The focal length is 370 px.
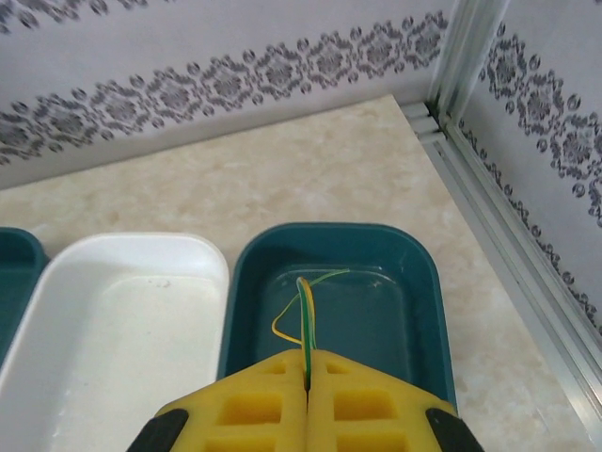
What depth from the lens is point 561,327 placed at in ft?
1.187

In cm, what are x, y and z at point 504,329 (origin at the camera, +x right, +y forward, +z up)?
(18.4, 33.2, -9.0)

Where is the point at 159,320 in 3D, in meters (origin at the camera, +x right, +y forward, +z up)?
(-0.135, 0.351, -0.086)

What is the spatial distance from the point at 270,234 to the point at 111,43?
0.774 ft

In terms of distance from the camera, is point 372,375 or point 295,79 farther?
point 295,79

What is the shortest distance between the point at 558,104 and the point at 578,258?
0.155 meters

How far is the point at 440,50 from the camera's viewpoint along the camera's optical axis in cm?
44.8

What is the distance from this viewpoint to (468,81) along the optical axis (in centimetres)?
45.9

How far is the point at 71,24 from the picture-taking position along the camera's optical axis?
0.322 metres

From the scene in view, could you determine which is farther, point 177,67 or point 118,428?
point 177,67

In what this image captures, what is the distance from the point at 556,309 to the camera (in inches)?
14.65

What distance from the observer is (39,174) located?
1.456 ft

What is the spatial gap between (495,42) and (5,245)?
0.549 metres

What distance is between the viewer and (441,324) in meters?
0.272

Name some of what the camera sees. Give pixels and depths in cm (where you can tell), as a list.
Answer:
- yellow-green wire (308,312)
- teal bin (381,330): 33.3 cm

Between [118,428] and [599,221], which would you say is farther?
[599,221]

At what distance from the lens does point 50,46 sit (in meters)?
0.333

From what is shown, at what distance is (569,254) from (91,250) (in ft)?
1.547
